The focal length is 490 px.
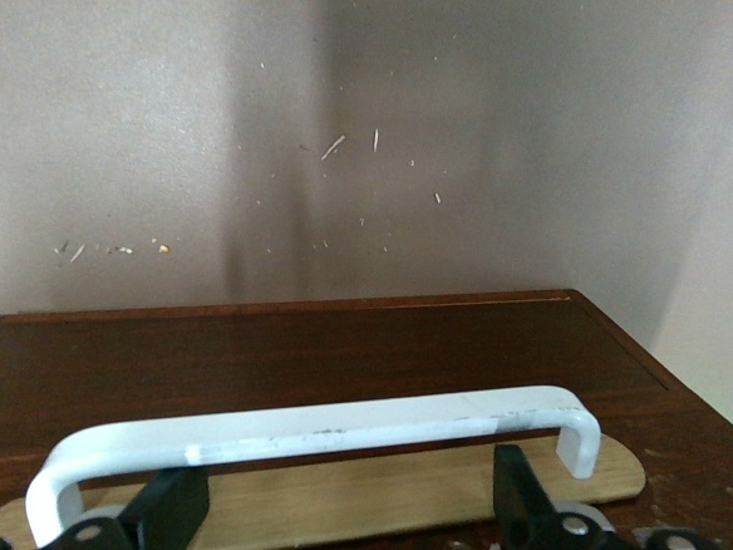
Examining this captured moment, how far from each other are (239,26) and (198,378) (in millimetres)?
159

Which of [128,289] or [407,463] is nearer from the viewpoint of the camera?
[407,463]

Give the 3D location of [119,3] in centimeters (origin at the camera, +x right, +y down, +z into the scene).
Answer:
(-10.5, -11.6, 21.0)

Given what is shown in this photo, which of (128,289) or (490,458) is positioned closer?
(490,458)

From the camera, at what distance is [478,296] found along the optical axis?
0.30 m

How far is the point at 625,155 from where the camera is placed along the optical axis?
0.913ft

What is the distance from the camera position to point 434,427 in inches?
5.17

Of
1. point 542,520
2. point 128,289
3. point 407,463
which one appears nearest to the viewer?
point 542,520

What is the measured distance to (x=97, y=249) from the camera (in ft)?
0.83

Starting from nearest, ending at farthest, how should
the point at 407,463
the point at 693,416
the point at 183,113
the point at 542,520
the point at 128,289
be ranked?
the point at 542,520
the point at 407,463
the point at 693,416
the point at 183,113
the point at 128,289

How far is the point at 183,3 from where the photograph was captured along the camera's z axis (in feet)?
0.70

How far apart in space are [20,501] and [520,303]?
0.832 ft

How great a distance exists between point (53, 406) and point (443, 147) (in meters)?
0.22

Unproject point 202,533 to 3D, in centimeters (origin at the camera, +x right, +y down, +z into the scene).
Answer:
(-4.7, 7.5, 14.0)

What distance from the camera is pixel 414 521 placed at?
145 millimetres

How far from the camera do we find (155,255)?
0.26m

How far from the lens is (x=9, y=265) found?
0.25m

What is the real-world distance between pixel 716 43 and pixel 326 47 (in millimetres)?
211

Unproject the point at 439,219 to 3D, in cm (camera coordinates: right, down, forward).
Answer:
(4.2, -3.2, 27.8)

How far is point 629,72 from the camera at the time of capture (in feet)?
0.84

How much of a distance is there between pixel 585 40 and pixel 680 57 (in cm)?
5.9

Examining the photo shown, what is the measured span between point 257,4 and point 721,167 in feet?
0.93

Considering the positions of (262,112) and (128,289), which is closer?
(262,112)
